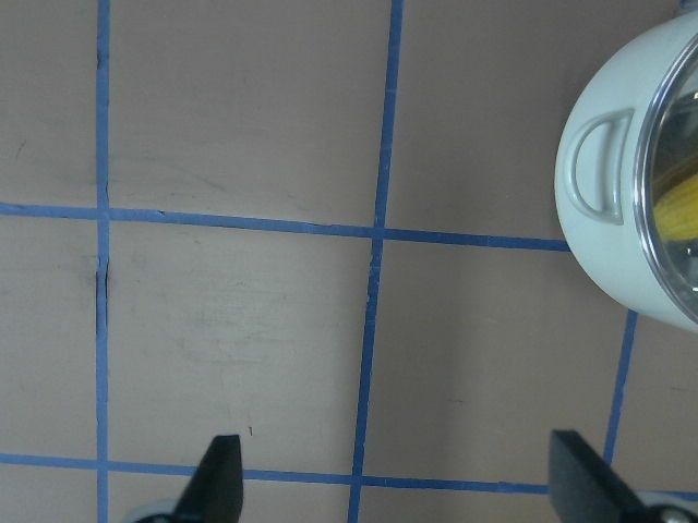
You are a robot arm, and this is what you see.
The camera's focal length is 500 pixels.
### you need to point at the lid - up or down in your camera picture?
Direction: up.

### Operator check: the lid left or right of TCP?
From what I can see, right.

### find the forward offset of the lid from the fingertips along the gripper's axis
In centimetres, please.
I'd say 25.9 cm.

